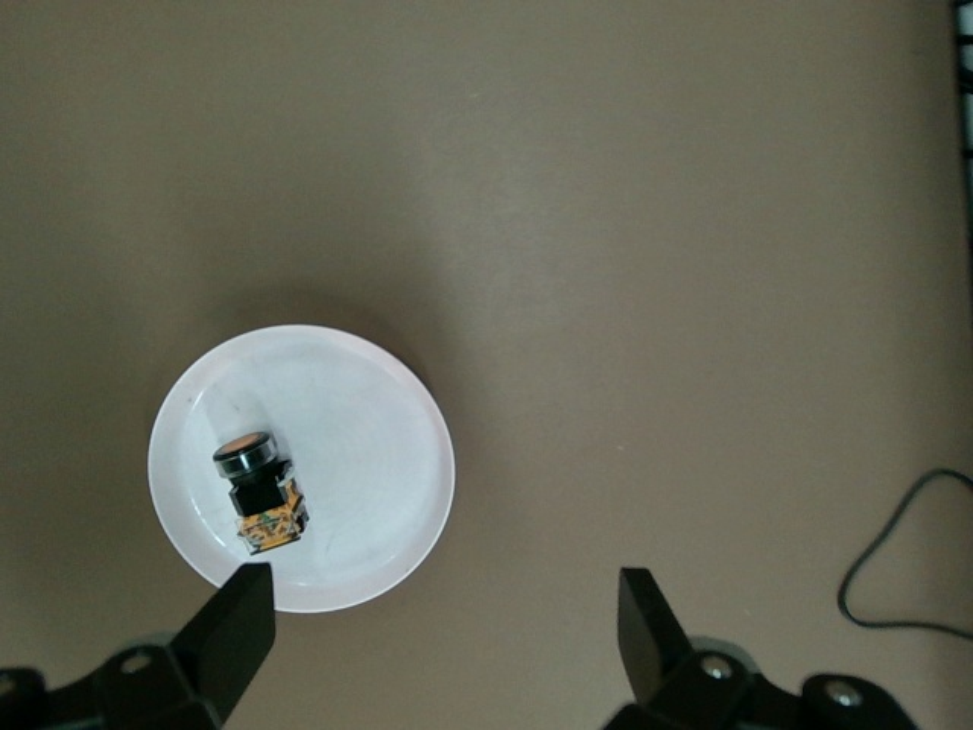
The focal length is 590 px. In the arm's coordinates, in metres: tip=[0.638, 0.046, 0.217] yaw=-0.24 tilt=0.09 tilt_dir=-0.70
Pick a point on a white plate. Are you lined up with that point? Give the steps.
White plate: at (359, 426)
Where the gripper would land: (443, 415)
Error right in the picture: about -0.053 m
Error up in the picture: about -0.008 m
Picture right, in the arm's axes = (cos(yaw), sin(yaw)) = (cos(-0.24), sin(-0.24)) = (0.971, -0.238)
Picture up, in the arm's axes = (-sin(yaw), cos(yaw)) = (0.238, 0.971)
Move = error right * picture right + error up * picture up = -0.053 * (0.971, -0.238) + (-0.008) * (0.238, 0.971) = (-0.053, 0.005) m
New position = tip + move = (0.638, 0.046) + (-0.053, 0.005) = (0.585, 0.051) m
Length of the move = sqrt((-0.053)^2 + 0.005^2) = 0.053 m
Lined up (within 0.02 m)? 0.053 >= 0.02, so no
